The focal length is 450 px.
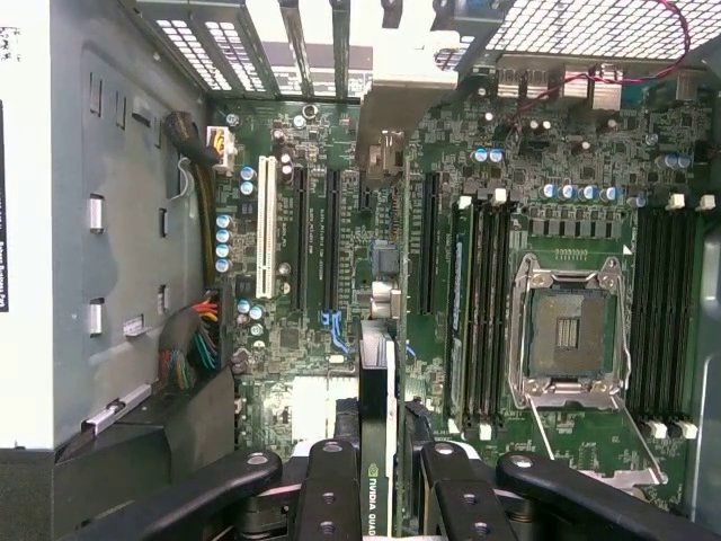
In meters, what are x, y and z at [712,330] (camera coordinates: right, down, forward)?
(0.232, 0.036, 0.288)

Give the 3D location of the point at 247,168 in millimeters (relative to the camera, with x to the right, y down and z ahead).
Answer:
(-69, -66, 271)

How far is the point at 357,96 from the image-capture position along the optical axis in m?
0.272

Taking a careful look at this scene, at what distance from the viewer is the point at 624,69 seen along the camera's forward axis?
0.840 ft

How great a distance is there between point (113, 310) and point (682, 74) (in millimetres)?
331

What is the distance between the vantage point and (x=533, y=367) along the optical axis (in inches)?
11.45

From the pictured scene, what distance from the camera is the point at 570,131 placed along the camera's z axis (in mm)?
286

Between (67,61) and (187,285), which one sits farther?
(187,285)

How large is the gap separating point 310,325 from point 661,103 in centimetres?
26.5

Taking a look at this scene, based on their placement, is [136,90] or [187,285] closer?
[136,90]

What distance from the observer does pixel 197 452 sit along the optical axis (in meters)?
0.206

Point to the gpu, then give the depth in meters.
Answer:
[376,451], 0.127 meters

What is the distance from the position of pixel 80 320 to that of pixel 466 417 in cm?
22.8

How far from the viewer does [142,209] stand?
199mm

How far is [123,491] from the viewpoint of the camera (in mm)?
159

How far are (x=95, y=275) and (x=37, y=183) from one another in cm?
3.9

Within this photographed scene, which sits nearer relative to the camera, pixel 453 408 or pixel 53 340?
pixel 53 340

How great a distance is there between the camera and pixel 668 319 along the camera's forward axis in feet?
0.955
